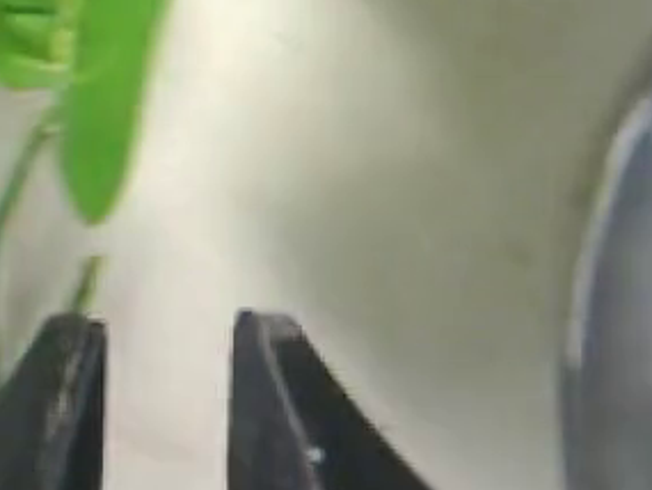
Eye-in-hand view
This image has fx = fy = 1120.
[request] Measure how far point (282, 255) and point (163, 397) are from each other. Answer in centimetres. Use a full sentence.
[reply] Point (282, 255) and point (163, 397) sit about 4 cm from each other.
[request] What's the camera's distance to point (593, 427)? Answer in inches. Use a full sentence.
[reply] The estimated depth of point (593, 427) from the camera is 10 in.
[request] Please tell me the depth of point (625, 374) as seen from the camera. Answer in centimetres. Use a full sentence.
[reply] Along the camera's viewing axis, point (625, 374) is 24 cm out.
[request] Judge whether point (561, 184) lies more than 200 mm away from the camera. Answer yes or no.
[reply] Yes
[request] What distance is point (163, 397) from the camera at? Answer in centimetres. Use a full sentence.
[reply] The range from the camera to point (163, 397) is 27 cm.
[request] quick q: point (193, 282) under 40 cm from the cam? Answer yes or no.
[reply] Yes
